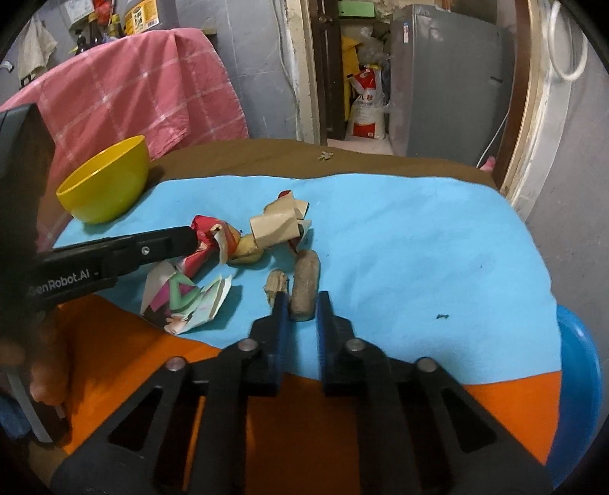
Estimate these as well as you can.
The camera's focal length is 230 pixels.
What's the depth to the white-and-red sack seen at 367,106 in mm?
1245 millimetres

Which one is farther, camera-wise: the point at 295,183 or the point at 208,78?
The point at 208,78

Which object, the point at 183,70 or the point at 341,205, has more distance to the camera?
The point at 183,70

